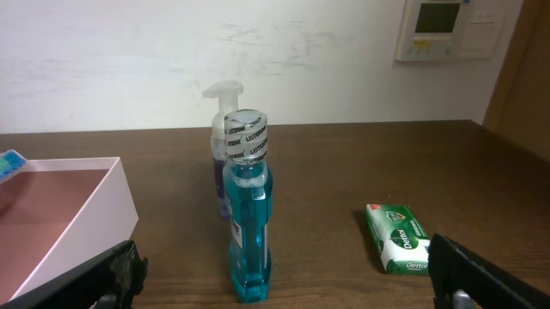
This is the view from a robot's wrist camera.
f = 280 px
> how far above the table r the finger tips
17.2 cm
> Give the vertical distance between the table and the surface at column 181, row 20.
21.9 cm
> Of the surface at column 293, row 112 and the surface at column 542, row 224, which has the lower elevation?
The surface at column 542, row 224
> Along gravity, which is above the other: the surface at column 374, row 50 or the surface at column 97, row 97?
The surface at column 374, row 50
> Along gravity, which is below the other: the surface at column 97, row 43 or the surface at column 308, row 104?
The surface at column 308, row 104
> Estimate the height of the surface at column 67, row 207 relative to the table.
2.6 cm
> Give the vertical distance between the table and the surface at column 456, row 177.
0.0 cm
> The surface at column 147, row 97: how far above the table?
7.1 cm
